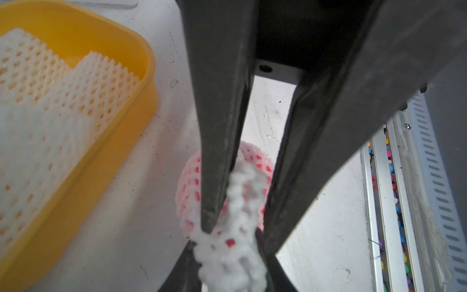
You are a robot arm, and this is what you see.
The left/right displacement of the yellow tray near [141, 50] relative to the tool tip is 9.0cm to the left.
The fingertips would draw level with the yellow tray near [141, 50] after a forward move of 12.7cm.
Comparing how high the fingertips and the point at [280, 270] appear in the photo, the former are higher.
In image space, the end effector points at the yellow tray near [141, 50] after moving up.
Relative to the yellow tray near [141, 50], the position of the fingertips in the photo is lower.
